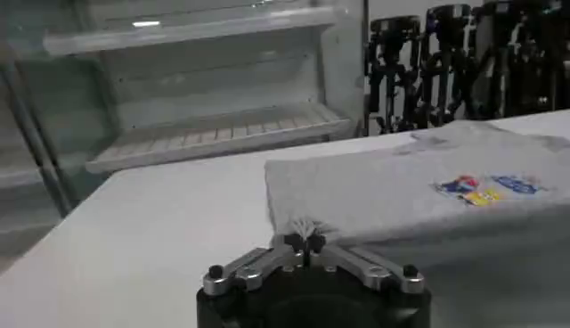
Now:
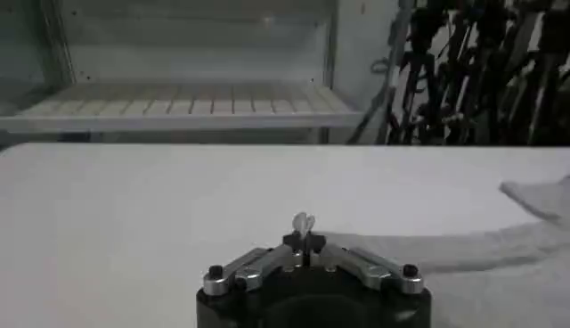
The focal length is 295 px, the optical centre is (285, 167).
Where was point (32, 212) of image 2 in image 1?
[146, 199]
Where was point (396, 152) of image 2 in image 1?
[364, 141]
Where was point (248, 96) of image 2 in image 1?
[258, 120]
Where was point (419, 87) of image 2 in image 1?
[394, 92]
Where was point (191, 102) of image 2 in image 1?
[215, 132]
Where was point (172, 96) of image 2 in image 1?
[200, 130]
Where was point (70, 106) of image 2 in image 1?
[128, 148]
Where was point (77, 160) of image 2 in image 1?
[157, 174]
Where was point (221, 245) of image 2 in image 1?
[254, 199]
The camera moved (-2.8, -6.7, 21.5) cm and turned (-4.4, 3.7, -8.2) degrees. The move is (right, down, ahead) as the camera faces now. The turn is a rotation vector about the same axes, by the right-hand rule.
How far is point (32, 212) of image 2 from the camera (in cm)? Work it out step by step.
Match in image 1: (146, 199)
Lens distortion: small
Without the rotation = (146, 199) rotated by (4.4, -3.7, 8.2) degrees = (121, 155)
Disparity in x = 121 - 32 = 89 px
Pixels from centre = 121 - 285 = -164 px
Depth = (focal length * move right - pixels from centre * move ahead) / disparity = (295 * (-2.8) - (-164) * 21.5) / 89 = (-826 - (-3526)) / 89 = 2700 / 89 = 30.3 cm
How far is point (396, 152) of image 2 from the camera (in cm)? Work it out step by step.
Match in image 1: (364, 141)
Lens distortion: small
Without the rotation = (364, 141) rotated by (4.4, -3.7, 8.2) degrees = (349, 129)
Disparity in x = 349 - 396 = -47 px
Pixels from centre = 349 - 285 = 64 px
Depth = (focal length * move right - pixels from centre * move ahead) / disparity = (295 * (-2.8) - 64 * 21.5) / (-47) = (-826 - 1376) / (-47) = -2202 / (-47) = 46.9 cm
